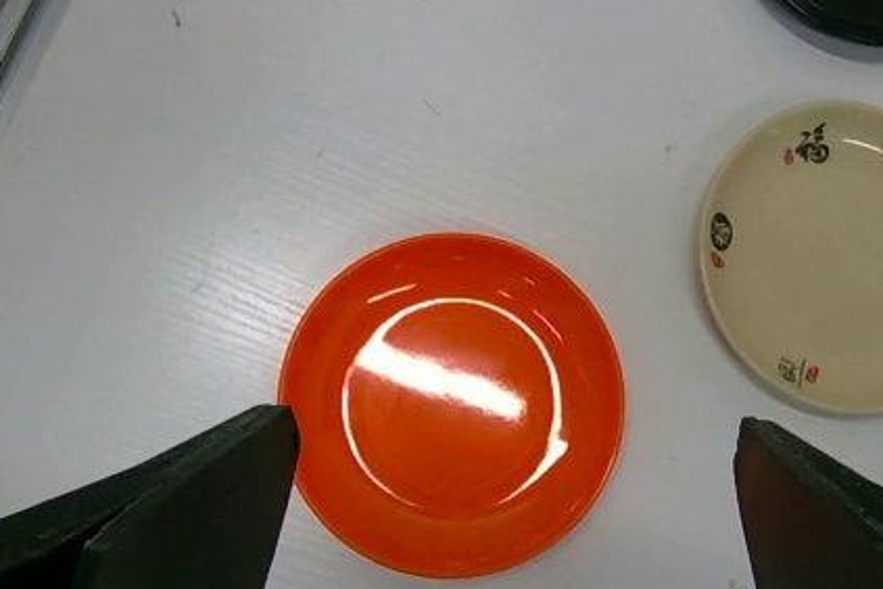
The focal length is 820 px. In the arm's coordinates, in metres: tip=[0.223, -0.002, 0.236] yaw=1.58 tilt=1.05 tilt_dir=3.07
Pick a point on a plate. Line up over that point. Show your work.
Plate: pixel (451, 379)
Spot straight below the gripper: (466, 456)
Offset right in the image ≈ -0.008 m
Offset up in the image ≈ 0.034 m
Image right, in the arm's axes = (cos(yaw), sin(yaw)) = (cos(1.58), sin(1.58)) = (-0.009, 1.000)
Image up, in the arm's axes = (-sin(yaw), cos(yaw)) = (-1.000, -0.009)
Move = offset right × image right + offset up × image up = -0.008 × (-0.009, 1.000) + 0.034 × (-1.000, -0.009) = (-0.034, -0.008) m
New position = tip + move = (0.223, -0.002) + (-0.034, -0.008) = (0.189, -0.010) m
Distance to move = √((-0.034)² + (-0.008)²) = 0.035 m
Lined up before the move (within 0.02 m)? 0.035 ≥ 0.02, so no
